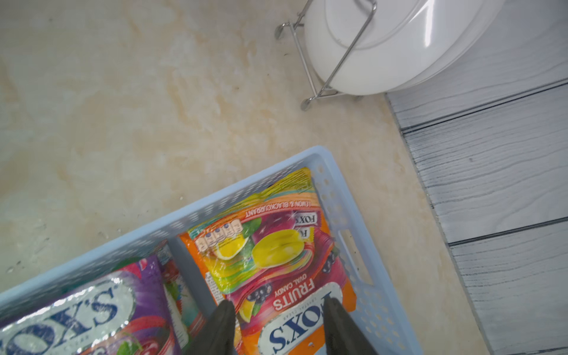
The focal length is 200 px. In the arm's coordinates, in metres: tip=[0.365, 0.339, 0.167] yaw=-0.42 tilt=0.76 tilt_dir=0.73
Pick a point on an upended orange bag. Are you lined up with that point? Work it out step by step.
Upended orange bag: pixel (265, 252)
Spot straight below the gripper: (244, 271)
Gap right in the image ≈ 0.017 m
Gap up in the image ≈ 0.015 m
Image right, in the arm's axes = (cos(yaw), sin(yaw)) = (cos(-0.42), sin(-0.42)) = (0.913, -0.408)
Image up, in the arm's axes = (-sin(yaw), cos(yaw)) = (0.408, 0.913)
Move = gap right × image right + gap up × image up = 0.017 × (0.913, -0.408) + 0.015 × (0.408, 0.913) = (0.022, 0.007) m
Target = tip + move = (0.365, 0.339) + (0.022, 0.007) = (0.387, 0.346) m
Length of the move = √(0.022² + 0.007²) = 0.023 m
Lined up (within 0.02 m)? 0.023 ≥ 0.02, so no
